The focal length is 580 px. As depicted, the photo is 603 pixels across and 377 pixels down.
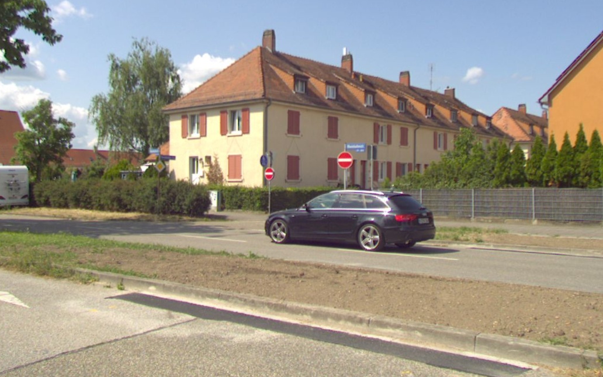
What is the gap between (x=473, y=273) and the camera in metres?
10.3

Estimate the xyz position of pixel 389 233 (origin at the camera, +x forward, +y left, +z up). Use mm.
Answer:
(13535, -1968, -989)

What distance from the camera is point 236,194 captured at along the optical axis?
30.4m

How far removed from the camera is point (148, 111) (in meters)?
47.7

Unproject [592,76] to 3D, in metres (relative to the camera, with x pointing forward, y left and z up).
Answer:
(33.41, -15.87, 6.01)

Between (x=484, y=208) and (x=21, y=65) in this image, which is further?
(x=484, y=208)

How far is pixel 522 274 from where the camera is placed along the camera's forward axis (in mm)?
10221

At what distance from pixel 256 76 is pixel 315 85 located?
526cm

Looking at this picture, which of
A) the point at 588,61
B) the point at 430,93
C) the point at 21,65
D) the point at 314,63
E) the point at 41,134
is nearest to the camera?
the point at 21,65

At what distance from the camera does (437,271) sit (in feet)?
34.6

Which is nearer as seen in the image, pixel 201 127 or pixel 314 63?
pixel 201 127

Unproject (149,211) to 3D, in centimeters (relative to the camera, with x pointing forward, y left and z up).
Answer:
(2738, 728, -108)

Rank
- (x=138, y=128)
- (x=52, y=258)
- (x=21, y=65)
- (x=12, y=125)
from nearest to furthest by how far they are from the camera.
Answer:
(x=52, y=258), (x=21, y=65), (x=138, y=128), (x=12, y=125)

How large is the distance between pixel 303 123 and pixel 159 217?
12.7 m

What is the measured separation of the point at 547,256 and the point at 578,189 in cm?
764

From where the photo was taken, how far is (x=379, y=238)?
13.6 meters

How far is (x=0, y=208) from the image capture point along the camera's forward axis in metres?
34.3

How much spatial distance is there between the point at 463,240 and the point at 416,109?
38.9m

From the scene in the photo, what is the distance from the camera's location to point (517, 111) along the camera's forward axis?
77.8m

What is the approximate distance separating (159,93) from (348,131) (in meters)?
16.8

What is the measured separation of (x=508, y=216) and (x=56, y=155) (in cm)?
2859

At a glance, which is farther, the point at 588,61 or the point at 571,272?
the point at 588,61

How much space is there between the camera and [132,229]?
21733 mm
